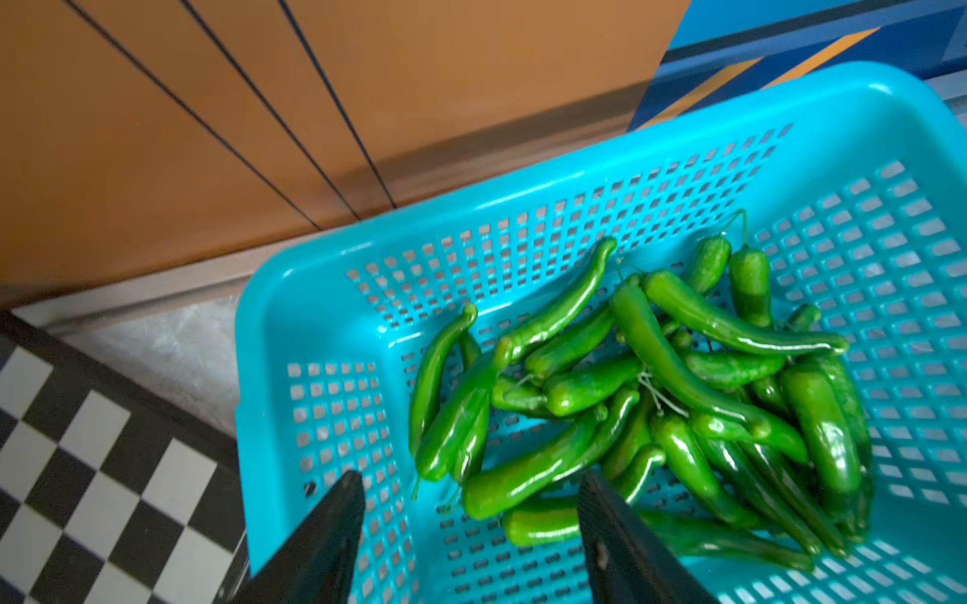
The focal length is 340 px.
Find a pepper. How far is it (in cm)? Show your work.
Location: (424, 403)
Edge pixels: (408, 437), (457, 317)
Apparent size = √((457 − 408)² + (437 − 317)²) = 130 px
Physical size ≈ 8.2 cm
Depth = focal length × physical size ÷ apparent size = 340 × 8.2 ÷ 130 = 21.4 cm
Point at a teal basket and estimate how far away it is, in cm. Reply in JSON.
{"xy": [837, 152], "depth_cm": 19.1}
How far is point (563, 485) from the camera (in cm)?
20.7
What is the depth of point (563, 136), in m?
0.258
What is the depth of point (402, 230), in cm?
16.6
